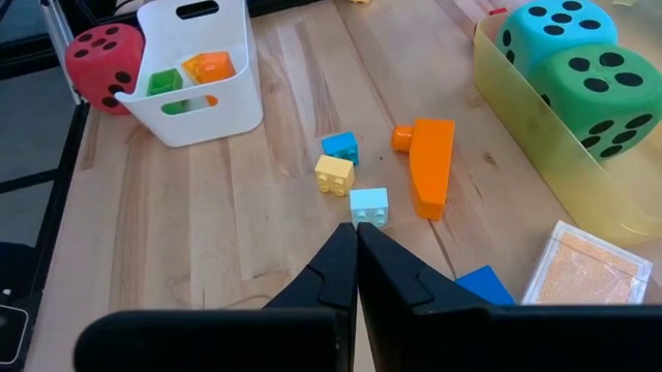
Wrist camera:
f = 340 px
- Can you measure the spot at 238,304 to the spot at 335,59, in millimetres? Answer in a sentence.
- distance from the spot at 238,304 to the spot at 335,59 is roughly 327 millimetres
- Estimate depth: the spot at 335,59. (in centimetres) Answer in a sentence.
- The spot at 335,59 is at a depth of 44.9 centimetres.
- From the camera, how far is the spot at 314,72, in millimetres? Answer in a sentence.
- Looking through the camera, the spot at 314,72 is about 437 millimetres away.
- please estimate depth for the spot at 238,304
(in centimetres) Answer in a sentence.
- The z-distance from the camera to the spot at 238,304 is 28.3 centimetres.
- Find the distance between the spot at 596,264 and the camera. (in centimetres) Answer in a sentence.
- The z-distance from the camera to the spot at 596,264 is 24.9 centimetres.
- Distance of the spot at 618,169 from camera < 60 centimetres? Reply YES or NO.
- YES
